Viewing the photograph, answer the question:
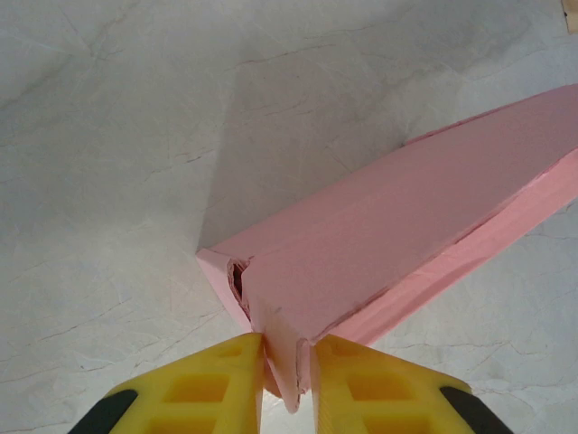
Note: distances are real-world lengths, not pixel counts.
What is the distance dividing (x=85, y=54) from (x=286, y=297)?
0.168 metres

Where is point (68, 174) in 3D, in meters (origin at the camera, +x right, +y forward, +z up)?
(-0.106, 0.173, 0.022)

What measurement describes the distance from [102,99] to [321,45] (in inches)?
5.15

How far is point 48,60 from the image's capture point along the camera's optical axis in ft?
0.562

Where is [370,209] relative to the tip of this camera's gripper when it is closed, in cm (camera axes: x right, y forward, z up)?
(2.8, 2.5, 3.8)

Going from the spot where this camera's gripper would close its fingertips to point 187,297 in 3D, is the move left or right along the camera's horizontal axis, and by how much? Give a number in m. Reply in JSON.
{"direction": "left", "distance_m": 0.052}

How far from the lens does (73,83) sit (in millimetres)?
174

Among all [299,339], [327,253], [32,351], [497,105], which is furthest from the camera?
[497,105]

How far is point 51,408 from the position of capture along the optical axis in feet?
0.549

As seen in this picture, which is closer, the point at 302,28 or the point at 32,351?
the point at 32,351

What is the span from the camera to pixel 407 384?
2.59 inches

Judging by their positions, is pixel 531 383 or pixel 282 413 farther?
pixel 531 383

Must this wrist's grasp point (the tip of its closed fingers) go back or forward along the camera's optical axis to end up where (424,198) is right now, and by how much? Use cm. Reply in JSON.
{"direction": "forward", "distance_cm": 1.9}

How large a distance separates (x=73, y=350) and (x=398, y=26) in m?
0.274

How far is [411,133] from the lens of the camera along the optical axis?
239 millimetres

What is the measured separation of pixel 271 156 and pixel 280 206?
0.029m

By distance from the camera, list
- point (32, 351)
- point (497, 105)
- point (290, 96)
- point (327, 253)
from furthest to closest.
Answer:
point (497, 105) → point (290, 96) → point (32, 351) → point (327, 253)

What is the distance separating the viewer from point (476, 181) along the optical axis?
11.0 cm

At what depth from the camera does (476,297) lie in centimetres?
25.3

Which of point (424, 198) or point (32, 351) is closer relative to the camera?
point (424, 198)

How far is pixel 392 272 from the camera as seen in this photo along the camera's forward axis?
0.085 meters

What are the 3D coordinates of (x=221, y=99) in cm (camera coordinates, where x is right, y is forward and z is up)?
(-3.5, 19.8, 6.7)

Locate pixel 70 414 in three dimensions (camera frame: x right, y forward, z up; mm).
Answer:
(-103, 170, -95)

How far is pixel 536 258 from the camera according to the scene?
27.4 cm

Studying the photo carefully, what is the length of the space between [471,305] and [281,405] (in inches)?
5.95

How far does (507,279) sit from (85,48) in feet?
1.018

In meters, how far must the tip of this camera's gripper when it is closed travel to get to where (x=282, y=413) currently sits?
0.136
